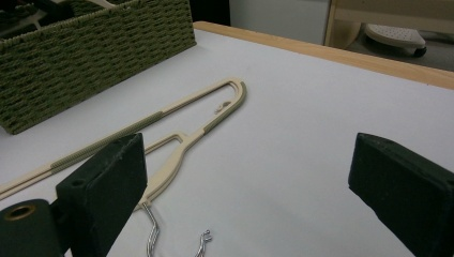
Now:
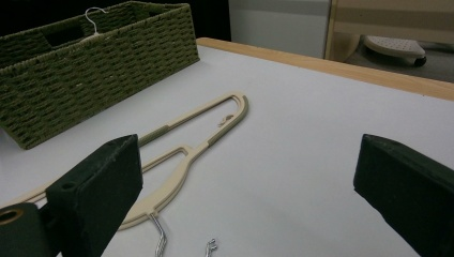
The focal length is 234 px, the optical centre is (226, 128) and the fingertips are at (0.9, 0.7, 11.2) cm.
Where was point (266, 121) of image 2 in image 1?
[264, 109]
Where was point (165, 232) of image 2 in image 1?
[157, 222]
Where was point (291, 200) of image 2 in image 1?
[288, 193]
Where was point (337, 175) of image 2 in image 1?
[335, 168]
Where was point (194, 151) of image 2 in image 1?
[189, 138]
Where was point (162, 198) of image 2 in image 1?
[155, 187]
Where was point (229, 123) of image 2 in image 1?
[226, 110]
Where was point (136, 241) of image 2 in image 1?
[128, 231]
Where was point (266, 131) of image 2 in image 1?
[264, 119]
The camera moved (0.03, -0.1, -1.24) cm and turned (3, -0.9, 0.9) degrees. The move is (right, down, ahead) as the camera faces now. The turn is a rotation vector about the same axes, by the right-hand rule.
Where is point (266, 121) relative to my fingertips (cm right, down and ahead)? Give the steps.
In image 1: (264, 109)
Lens distortion: small
Without the rotation = (264, 109) rotated by (-3, 0.9, -0.9) degrees = (267, 121)
Shift in x = 267 - 266 = 1 px, too small to triangulate
Estimated depth: about 33.9 cm
Right of the camera = (x - centre x) * depth / focal length = (266 - 226) * 33.9 / 234 = 5.8 cm
Down from the camera = (y - centre y) * depth / focal length = (121 - 128) * 33.9 / 234 = -1.0 cm
From the fingertips = (right, down, depth) - fingertips = (5.8, -1.0, 33.9) - (0.9, 0.7, 11.2) = (4.9, -1.7, 22.7) cm
Between the fingers? no
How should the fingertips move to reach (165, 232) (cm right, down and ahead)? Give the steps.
In image 1: (157, 222)
Lens distortion: small
Without the rotation = (157, 222) rotated by (-3, 0.9, -0.9) degrees = (161, 237)
Shift in y = 237 - 232 = 5 px, too small to triangulate
Estimated depth: about 22.7 cm
Right of the camera = (x - centre x) * depth / focal length = (165 - 226) * 22.7 / 234 = -5.9 cm
Down from the camera = (y - centre y) * depth / focal length = (232 - 128) * 22.7 / 234 = 10.1 cm
From the fingertips = (right, down, depth) - fingertips = (-5.9, 10.1, 22.7) - (0.9, 0.7, 11.2) = (-6.8, 9.4, 11.5) cm
Between the fingers? no
